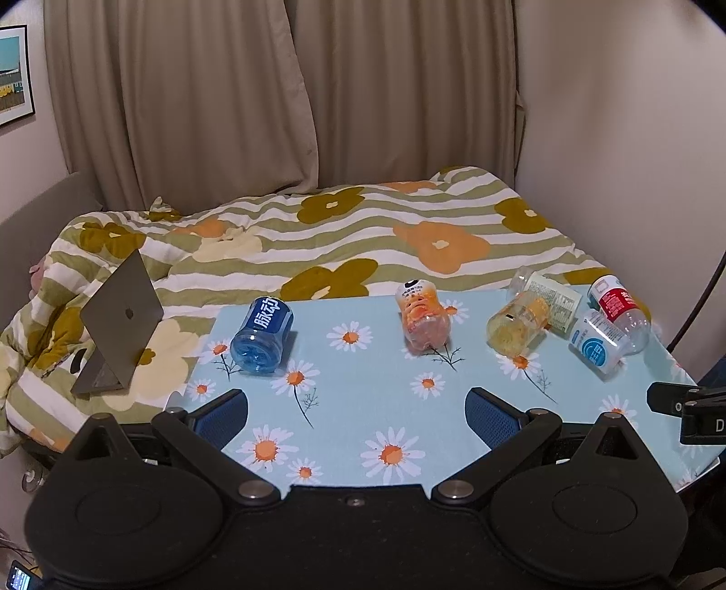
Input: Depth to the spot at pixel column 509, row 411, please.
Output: 10.6 cm
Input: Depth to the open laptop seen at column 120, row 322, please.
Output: 63.8 cm
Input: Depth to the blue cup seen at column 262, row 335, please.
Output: 39.3 cm
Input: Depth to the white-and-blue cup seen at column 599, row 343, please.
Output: 35.1 cm
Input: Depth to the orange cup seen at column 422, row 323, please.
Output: 40.3 cm
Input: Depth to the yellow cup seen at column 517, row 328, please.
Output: 38.1 cm
